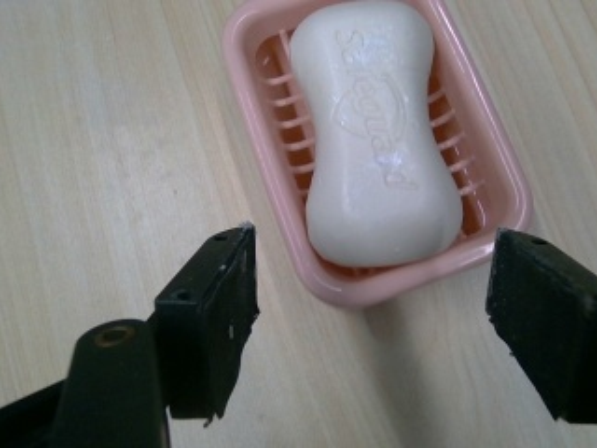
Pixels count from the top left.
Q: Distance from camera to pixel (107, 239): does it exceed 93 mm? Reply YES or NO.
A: YES
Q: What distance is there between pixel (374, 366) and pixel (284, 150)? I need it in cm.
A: The distance is about 9.1 cm.
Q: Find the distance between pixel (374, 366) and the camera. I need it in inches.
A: 6.2 in, roughly.
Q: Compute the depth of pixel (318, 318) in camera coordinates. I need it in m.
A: The depth is 0.164 m.
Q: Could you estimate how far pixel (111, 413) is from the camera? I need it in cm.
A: Depth: 5.3 cm.
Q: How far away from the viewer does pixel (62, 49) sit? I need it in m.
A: 0.198 m from the camera.
